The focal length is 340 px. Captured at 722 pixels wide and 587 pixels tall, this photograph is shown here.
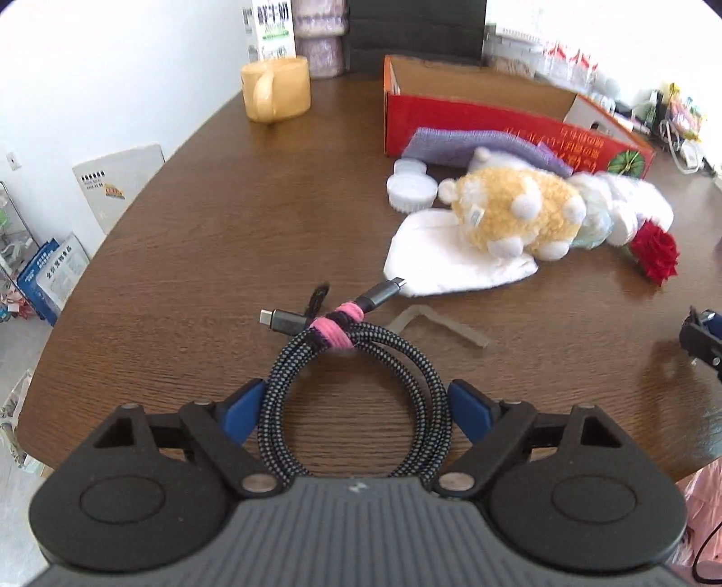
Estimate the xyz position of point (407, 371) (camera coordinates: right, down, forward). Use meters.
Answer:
(0.023, 0.034, 0.159)

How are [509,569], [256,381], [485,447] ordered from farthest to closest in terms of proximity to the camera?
1. [256,381]
2. [485,447]
3. [509,569]

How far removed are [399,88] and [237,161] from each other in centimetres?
28.4

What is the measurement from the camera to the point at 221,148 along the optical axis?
355 millimetres

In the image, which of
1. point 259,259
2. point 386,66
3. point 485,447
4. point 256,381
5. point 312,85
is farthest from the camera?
point 312,85

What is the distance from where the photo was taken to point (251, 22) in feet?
1.368

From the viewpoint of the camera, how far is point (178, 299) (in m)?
0.208

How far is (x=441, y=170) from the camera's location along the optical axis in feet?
0.998

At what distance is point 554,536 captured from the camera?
0.126 feet

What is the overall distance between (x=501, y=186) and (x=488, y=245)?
3.7 centimetres

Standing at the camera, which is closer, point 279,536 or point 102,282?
point 279,536

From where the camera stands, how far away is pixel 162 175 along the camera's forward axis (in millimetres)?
324

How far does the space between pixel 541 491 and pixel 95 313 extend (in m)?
0.282

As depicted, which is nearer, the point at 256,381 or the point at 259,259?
the point at 256,381

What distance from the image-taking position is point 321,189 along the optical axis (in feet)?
0.933

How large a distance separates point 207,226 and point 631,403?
340 millimetres

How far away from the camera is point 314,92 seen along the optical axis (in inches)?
19.03

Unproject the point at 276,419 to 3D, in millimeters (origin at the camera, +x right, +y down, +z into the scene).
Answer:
(-34, 48, 130)

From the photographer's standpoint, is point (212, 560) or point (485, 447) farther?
point (485, 447)

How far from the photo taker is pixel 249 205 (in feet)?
0.894

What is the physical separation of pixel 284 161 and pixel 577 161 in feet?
1.035

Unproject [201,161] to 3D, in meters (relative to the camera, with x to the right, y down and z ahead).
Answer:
(-0.182, -0.162, 0.336)

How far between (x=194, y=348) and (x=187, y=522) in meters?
0.159
